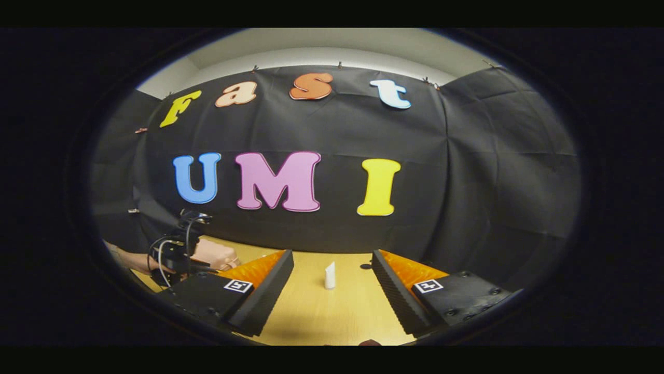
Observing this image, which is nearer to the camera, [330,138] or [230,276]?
[230,276]

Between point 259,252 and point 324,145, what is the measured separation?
0.66 metres

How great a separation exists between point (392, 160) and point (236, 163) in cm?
69.8

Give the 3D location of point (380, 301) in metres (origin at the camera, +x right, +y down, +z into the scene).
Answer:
(0.172, 0.412, 0.417)

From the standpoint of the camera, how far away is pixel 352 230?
697 mm

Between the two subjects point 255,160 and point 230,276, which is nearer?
point 230,276

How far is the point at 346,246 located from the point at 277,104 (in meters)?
0.82

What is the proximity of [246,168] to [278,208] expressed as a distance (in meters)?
0.25

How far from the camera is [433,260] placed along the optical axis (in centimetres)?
62.2

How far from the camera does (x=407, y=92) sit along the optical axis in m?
0.54

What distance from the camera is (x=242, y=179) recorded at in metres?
0.61

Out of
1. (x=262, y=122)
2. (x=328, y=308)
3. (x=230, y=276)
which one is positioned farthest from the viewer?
(x=262, y=122)

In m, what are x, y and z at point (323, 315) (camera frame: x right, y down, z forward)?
(-0.028, 0.411, 0.353)

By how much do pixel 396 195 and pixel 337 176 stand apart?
0.910 feet

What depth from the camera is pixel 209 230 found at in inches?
26.37

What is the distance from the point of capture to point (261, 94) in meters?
0.51

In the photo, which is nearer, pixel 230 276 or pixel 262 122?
pixel 230 276

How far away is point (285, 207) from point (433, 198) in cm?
71.8

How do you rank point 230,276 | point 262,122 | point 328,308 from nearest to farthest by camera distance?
point 230,276 < point 328,308 < point 262,122

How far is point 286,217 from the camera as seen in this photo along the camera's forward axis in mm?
667

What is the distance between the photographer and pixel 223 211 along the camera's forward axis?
0.65 meters

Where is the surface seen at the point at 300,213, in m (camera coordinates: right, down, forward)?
(-0.136, 0.066, 0.664)

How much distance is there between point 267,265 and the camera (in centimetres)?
10.8
